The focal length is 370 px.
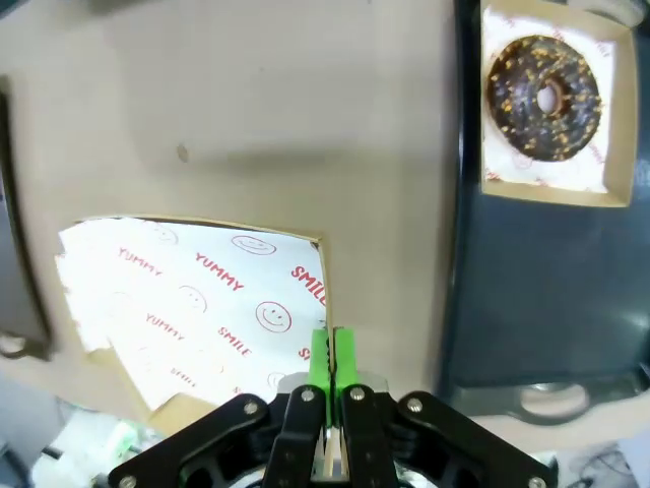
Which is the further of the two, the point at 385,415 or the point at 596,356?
the point at 596,356

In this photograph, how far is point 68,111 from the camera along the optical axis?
29.4 centimetres

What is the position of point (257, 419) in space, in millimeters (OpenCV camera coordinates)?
(-19, 47, 96)

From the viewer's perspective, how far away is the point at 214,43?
258 millimetres

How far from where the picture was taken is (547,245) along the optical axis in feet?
0.90

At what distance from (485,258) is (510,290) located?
0.131ft

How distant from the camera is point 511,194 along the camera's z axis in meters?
0.23

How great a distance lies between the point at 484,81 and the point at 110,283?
0.857ft

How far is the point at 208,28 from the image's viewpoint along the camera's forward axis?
0.836ft

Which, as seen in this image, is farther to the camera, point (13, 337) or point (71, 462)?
point (71, 462)

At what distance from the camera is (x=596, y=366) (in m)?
0.31

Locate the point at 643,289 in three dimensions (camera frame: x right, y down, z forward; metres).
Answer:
(0.323, 0.036, 0.272)

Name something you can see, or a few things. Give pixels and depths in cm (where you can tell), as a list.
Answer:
- chocolate donut (546, 99): 20.7 cm
- table (306, 112): 27.1 cm
- dark tray (529, 305): 29.5 cm
- paper-lined box (192, 295)

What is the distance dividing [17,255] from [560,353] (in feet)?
2.07

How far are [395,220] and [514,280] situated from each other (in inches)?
4.63

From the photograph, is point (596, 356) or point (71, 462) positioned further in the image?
point (71, 462)

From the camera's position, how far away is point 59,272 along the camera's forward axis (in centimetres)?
36.6

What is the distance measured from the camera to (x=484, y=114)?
0.22 m
